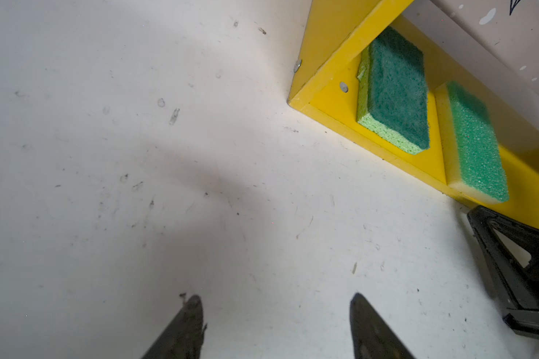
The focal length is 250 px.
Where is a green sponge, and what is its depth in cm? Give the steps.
Pixel: (476, 177)
Opposite edges: (460, 85), (480, 201)
Span in pixels = sqrt((480 - 460)**2 + (201 - 85)**2) = 118 px
Physical span ~ 12.1 cm
Depth = focal length * physical span / span in pixels = 250 * 12.1 / 118 = 25.6 cm
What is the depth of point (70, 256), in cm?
11.1
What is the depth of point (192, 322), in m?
0.082
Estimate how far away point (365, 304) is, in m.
0.086
